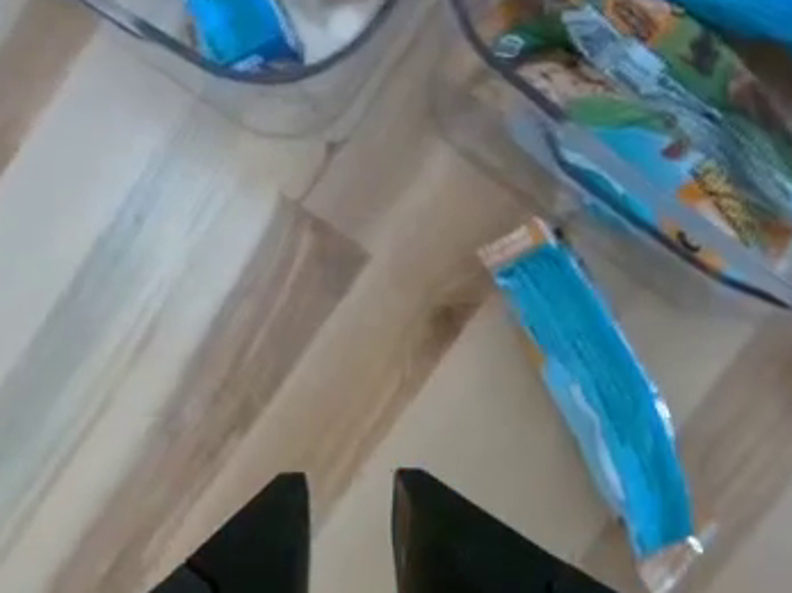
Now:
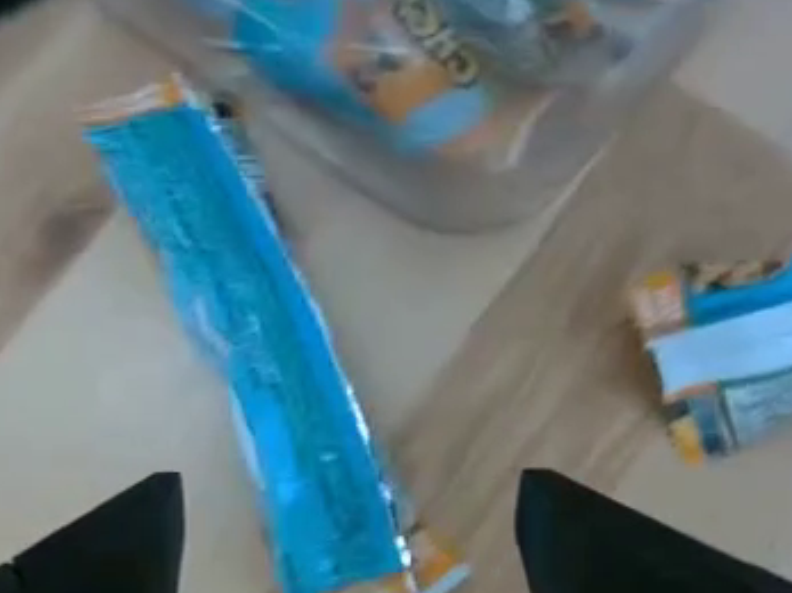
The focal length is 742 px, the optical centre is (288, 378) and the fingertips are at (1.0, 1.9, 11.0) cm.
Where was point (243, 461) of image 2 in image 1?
[607, 484]
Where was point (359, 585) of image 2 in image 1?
[672, 545]
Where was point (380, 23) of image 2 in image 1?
[703, 206]
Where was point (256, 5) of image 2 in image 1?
[603, 166]
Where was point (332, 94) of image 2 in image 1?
[654, 239]
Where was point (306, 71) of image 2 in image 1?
[635, 219]
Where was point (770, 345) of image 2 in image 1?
out of view
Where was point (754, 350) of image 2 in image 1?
out of view
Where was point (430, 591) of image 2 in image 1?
[700, 541]
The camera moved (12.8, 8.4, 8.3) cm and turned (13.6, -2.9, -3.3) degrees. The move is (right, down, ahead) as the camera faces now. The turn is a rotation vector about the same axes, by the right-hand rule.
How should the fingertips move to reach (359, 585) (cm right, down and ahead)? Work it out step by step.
Same point in image 1: (672, 545)
Lens distortion: small
Corrected for the turn = (672, 545) rotated by (-13.6, 2.9, 3.3) degrees = (743, 780)
Shift in x = 743 - 359 = 384 px
Pixels from centre = 743 - 288 = 455 px
Depth = (focal length * move right - pixels from centre * move ahead) / shift = (742 * 12.8 - 455 * 8.3) / 384 = (9497.6 - 3776.5) / 384 = 5721.1 / 384 = 14.9 cm
Right of the camera = (x - centre x) * depth / focal length = (359 - 288) * 14.9 / 742 = 1.4 cm
Down from the camera = (y - centre y) * depth / focal length = (585 - 378) * 14.9 / 742 = 4.2 cm
From the fingertips = (right, down, depth) - fingertips = (1.4, 4.2, 14.9) - (1.0, 1.9, 11.0) = (0.4, 2.3, 3.9) cm
Between the fingers? no
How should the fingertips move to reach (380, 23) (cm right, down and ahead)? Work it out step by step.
Same point in image 1: (703, 206)
Lens distortion: small
Corrected for the turn = (703, 206) rotated by (-13.6, 2.9, 3.3) degrees = (748, 408)
Shift in y = 408 - 23 = 385 px
Pixels from centre = 408 - 378 = 30 px
Depth = (focal length * move down - pixels from centre * move ahead) / shift = (742 * 8.4 - 30 * 8.3) / 385 = (6232.8 - 249) / 385 = 5983.8 / 385 = 15.5 cm
Right of the camera = (x - centre x) * depth / focal length = (380 - 288) * 15.5 / 742 = 1.9 cm
Down from the camera = (y - centre y) * depth / focal length = (23 - 378) * 15.5 / 742 = -7.4 cm
From the fingertips = (right, down, depth) - fingertips = (1.9, -7.4, 15.5) - (1.0, 1.9, 11.0) = (0.9, -9.3, 4.5) cm
Between the fingers? no
